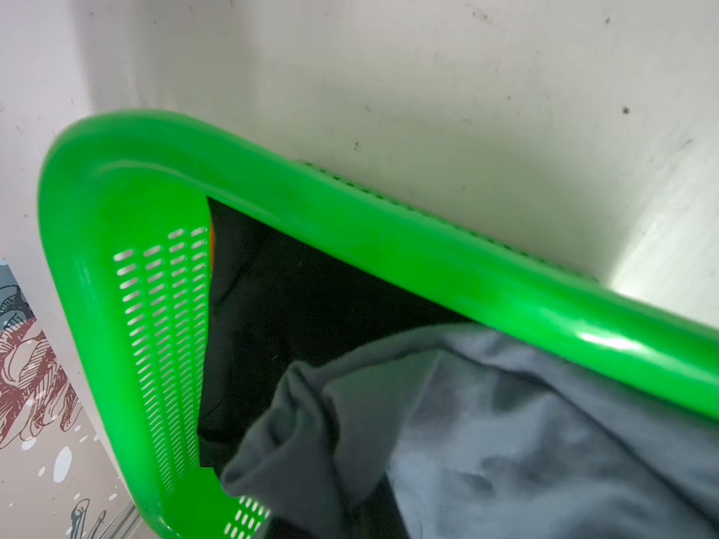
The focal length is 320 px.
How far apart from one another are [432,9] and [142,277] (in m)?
0.158

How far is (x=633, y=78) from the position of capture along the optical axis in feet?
0.396

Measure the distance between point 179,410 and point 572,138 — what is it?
0.260m

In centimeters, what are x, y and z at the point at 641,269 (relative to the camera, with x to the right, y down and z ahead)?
(12.0, 0.0, 15.0)

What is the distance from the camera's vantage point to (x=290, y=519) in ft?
0.209

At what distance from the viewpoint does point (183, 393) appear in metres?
0.207

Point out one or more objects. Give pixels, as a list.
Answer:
- basket (596, 341)

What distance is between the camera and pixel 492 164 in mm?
147

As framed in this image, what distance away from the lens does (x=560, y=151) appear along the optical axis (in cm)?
13.7

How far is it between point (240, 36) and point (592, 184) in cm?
16.7

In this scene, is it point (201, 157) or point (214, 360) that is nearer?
point (201, 157)

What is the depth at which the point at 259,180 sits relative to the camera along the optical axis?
79mm

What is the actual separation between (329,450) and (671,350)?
7.4 centimetres

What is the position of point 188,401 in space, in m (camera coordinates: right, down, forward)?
(-0.120, 0.086, 0.217)

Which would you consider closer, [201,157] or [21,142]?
[201,157]

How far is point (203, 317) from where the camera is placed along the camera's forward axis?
18.9 centimetres

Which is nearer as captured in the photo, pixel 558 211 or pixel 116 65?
pixel 558 211

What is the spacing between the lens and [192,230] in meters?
0.148
